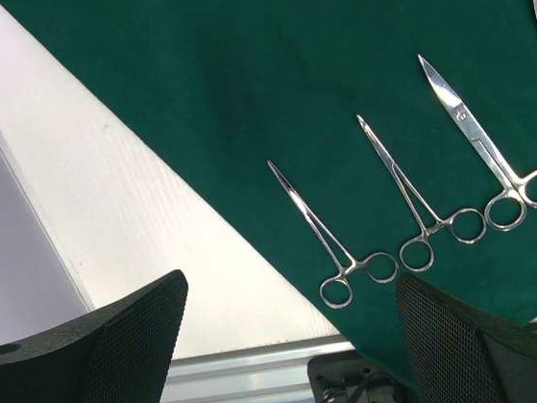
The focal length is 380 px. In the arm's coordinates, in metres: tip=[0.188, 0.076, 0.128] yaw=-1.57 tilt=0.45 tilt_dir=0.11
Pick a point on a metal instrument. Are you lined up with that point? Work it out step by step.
Metal instrument: pixel (514, 185)
Spot straight below the gripper: (301, 190)
Error right in the image ~ 0.143 m
Error up in the image ~ 0.007 m
Image right, in the arm's axes = (cos(yaw), sin(yaw)) = (cos(-1.57), sin(-1.57)) = (0.001, -1.000)
Image up, in the arm's axes = (-sin(yaw), cos(yaw)) = (1.000, 0.001)
Move = error right * image right + error up * image up = 0.143 * (0.001, -1.000) + 0.007 * (1.000, 0.001) = (0.007, -0.143) m
Goal = tip + move = (0.188, 0.076) + (0.007, -0.143) = (0.195, -0.067) m
Length of the move = sqrt(0.007**2 + (-0.143)**2) = 0.143 m
Lined up (within 0.02 m)? 0.143 >= 0.02, so no
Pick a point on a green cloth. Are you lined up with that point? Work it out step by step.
Green cloth: pixel (226, 84)
Spot straight below the gripper: (301, 190)
Error right in the image ~ -0.047 m
Error up in the image ~ 0.068 m
Image right, in the arm's axes = (cos(yaw), sin(yaw)) = (cos(-1.57), sin(-1.57)) = (0.001, -1.000)
Image up, in the arm's axes = (-sin(yaw), cos(yaw)) = (1.000, 0.001)
Move = error right * image right + error up * image up = -0.047 * (0.001, -1.000) + 0.068 * (1.000, 0.001) = (0.068, 0.047) m
Goal = tip + move = (0.188, 0.076) + (0.068, 0.047) = (0.256, 0.123) m
Length of the move = sqrt(0.068**2 + 0.047**2) = 0.083 m
Lined up (within 0.02 m)? 0.083 >= 0.02, so no
